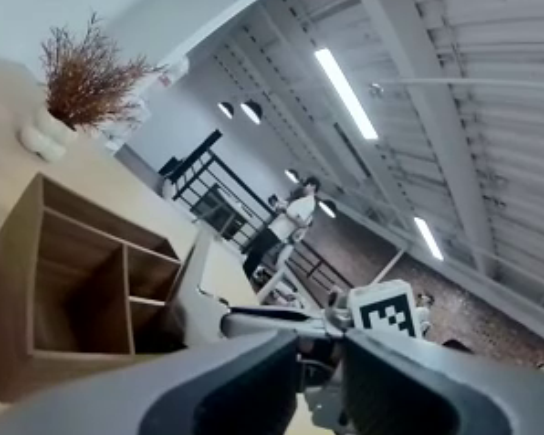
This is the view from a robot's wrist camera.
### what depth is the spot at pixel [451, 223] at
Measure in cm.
Estimated at 388.6 centimetres.

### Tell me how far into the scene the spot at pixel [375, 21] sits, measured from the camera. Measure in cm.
I'd say 170.1 centimetres.

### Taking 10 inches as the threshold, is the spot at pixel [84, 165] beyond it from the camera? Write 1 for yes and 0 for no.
1

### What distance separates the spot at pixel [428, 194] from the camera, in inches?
Its depth is about 155.3 inches.

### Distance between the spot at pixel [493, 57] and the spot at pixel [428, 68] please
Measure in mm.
About 545 millimetres apart.

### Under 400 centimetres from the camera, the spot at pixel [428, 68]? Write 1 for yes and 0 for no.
1

